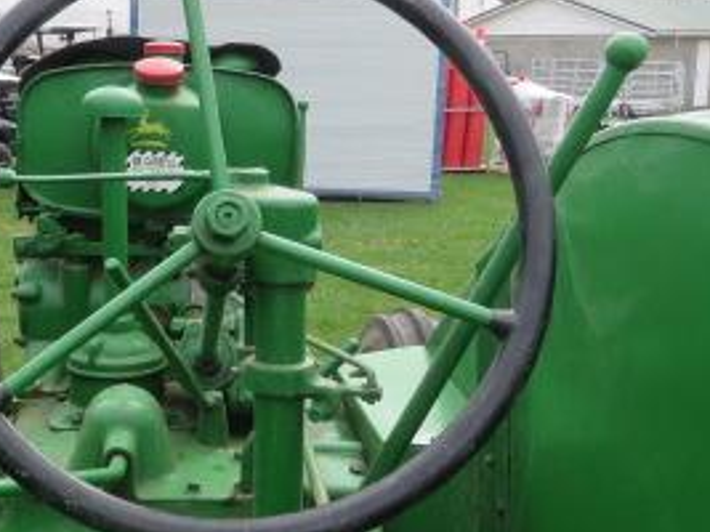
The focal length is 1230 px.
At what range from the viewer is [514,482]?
81.1 inches

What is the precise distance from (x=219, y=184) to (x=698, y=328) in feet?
1.75

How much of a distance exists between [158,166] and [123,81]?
307mm

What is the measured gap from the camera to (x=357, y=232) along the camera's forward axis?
9.92 meters

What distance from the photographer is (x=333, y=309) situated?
6.54 metres

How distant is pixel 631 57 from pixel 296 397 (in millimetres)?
497

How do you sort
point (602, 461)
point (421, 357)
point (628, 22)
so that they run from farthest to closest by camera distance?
point (628, 22)
point (421, 357)
point (602, 461)

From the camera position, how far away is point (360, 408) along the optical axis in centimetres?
257

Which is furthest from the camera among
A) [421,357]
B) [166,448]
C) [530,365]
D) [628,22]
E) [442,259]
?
[628,22]

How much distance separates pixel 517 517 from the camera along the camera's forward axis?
2.04m

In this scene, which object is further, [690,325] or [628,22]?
[628,22]

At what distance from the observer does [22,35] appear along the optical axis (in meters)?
1.34

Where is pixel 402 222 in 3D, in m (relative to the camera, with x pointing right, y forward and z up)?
(0.39, 10.68, 0.38)

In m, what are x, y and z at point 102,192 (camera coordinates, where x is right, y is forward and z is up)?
(-0.52, 2.51, 0.15)

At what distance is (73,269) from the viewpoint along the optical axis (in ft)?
9.48

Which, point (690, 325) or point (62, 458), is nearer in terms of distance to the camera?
point (690, 325)

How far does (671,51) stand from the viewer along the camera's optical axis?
103 ft

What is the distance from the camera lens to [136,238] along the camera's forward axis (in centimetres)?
279

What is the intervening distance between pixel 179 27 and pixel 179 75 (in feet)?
29.6

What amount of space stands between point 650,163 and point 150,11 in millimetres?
10291

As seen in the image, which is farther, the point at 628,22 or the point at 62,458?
the point at 628,22

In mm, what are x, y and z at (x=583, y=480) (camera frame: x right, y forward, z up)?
(297, 1709, -283)

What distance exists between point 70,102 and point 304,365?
1.68m
